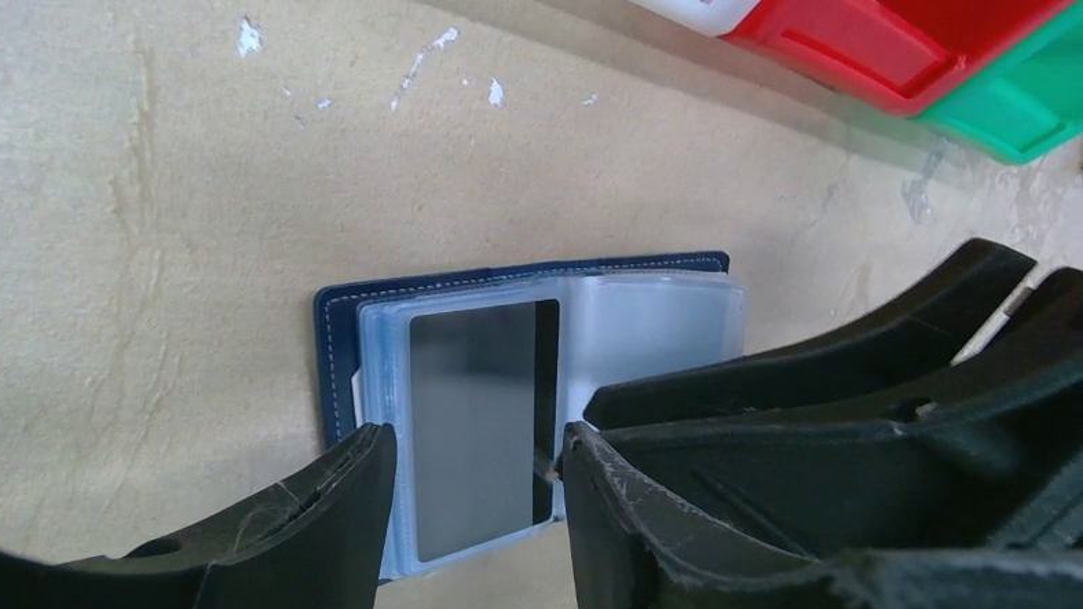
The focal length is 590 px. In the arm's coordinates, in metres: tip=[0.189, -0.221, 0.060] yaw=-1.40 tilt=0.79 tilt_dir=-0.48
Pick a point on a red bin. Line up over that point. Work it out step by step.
Red bin: at (895, 51)
Going straight down, the gripper lands at: (416, 393)
Error right in the image ~ 0.177 m
Error up in the image ~ 0.112 m
Image right, in the arm's axes = (cos(yaw), sin(yaw)) = (cos(-1.40), sin(-1.40)) = (0.170, -0.985)
Image up, in the arm's axes = (-sin(yaw), cos(yaw)) = (0.985, 0.170)
Move = error right * image right + error up * image up = 0.177 * (0.170, -0.985) + 0.112 * (0.985, 0.170) = (0.140, -0.155) m
Goal = tip + move = (0.189, -0.221) + (0.140, -0.155) = (0.329, -0.376) m
Distance to move = sqrt(0.140**2 + (-0.155)**2) = 0.209 m
Lined up before moving (within 0.02 m)? 0.209 >= 0.02, so no
